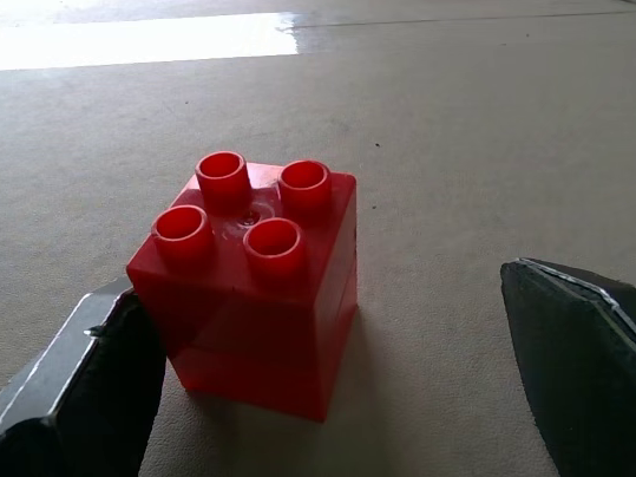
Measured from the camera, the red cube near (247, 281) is 0.07 meters away.
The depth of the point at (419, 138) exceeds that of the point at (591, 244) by 0.04 meters.
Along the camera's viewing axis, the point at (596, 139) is 0.16 meters out.
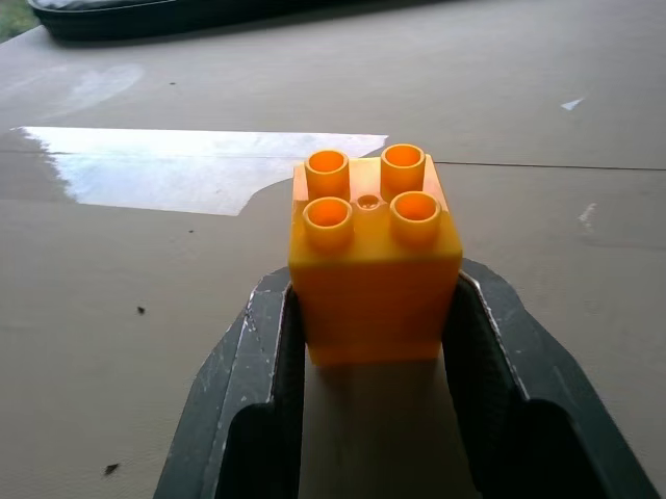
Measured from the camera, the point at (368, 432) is 0.09 meters away.
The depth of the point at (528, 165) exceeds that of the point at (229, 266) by 0.03 meters.
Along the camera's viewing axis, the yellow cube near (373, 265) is 0.07 meters out.
